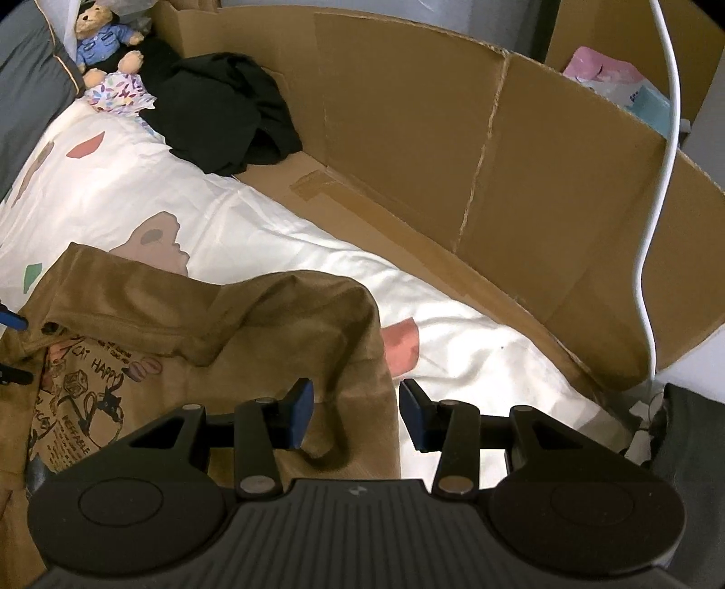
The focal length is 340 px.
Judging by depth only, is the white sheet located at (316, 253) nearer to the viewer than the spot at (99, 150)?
yes
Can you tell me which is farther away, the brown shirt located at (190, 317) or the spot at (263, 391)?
the brown shirt located at (190, 317)
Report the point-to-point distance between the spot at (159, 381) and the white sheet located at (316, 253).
approximately 18.6 cm
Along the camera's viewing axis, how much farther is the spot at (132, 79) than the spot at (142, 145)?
approximately 7.6 cm
